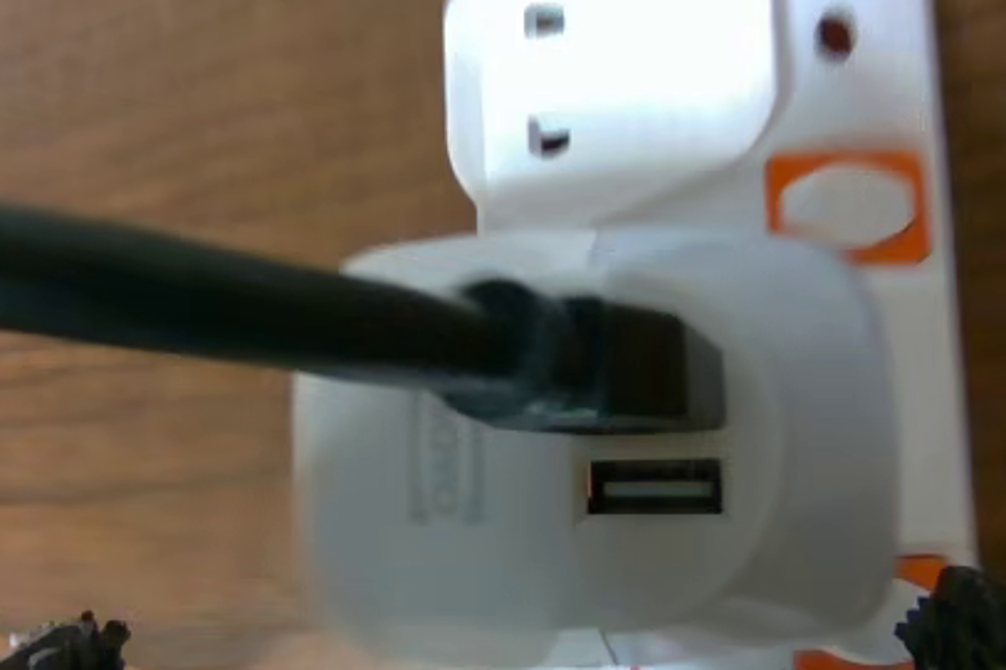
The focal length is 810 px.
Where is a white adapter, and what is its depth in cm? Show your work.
Location: (522, 550)
Edge pixels: (298, 459), (893, 433)
Size in pixels = sqrt((893 - 298)^2 + (459 - 433)^2) = 596 px
Real size: about 6.3 cm
Depth = focal length * real size / size in pixels = 810 * 6.3 / 596 = 8.6 cm
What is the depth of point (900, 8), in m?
0.108
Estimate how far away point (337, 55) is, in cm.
16.5
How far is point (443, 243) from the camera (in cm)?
9.3
